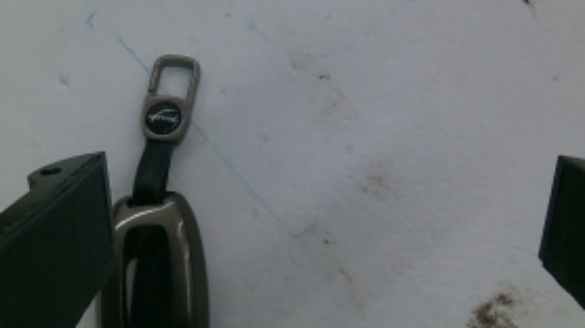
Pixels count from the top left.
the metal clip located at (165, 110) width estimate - 2.1 cm
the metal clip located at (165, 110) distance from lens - 19.9 cm
